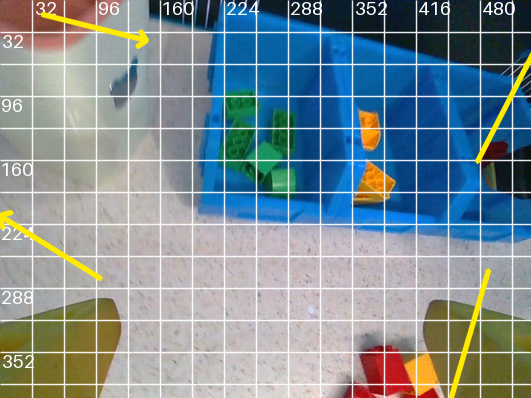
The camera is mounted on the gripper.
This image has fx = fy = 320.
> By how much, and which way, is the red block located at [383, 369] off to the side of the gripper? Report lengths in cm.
right by 11.9
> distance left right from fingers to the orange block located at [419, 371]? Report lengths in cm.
right by 16.1
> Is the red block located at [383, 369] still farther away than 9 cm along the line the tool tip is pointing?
Yes
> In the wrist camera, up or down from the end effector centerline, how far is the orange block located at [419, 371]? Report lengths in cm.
down by 24.9
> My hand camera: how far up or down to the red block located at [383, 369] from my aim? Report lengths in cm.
down by 23.8
